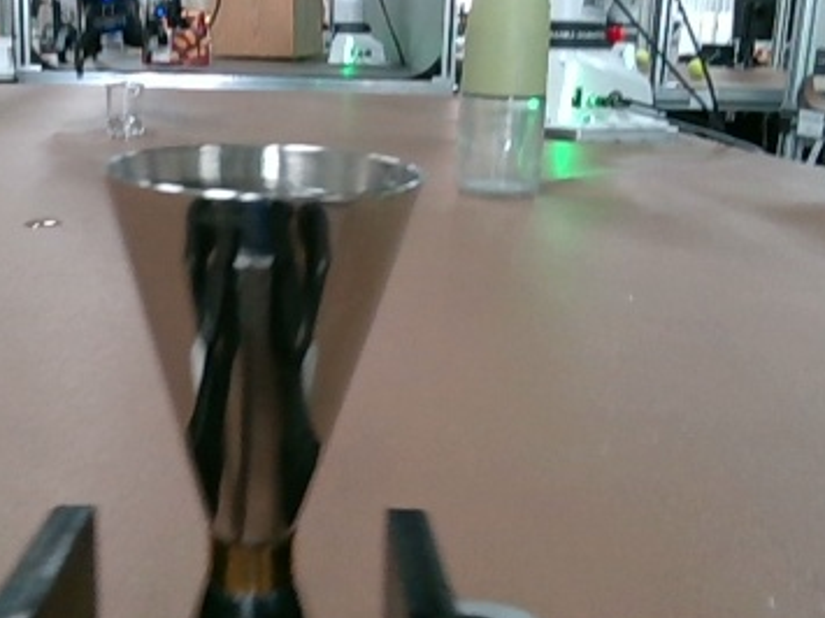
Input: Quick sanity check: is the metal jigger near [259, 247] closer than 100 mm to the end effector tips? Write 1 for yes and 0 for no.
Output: 1
